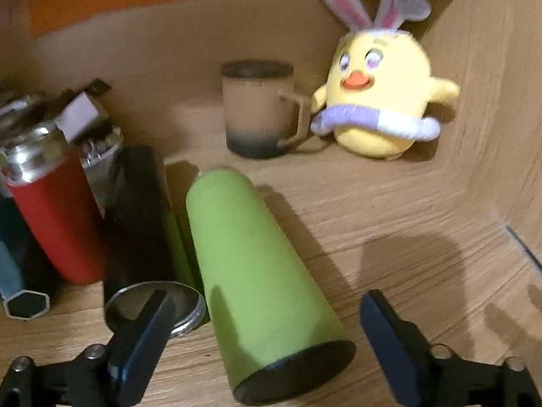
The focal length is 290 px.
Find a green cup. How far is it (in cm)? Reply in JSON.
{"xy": [264, 286], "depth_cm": 13.5}
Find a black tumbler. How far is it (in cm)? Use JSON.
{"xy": [143, 216], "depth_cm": 17.7}
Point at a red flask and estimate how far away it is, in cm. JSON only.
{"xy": [54, 216], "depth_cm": 15.4}
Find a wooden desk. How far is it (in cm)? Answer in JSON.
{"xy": [408, 244], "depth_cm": 23.8}
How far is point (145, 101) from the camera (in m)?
0.329
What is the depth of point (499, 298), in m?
0.187
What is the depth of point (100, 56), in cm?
26.8
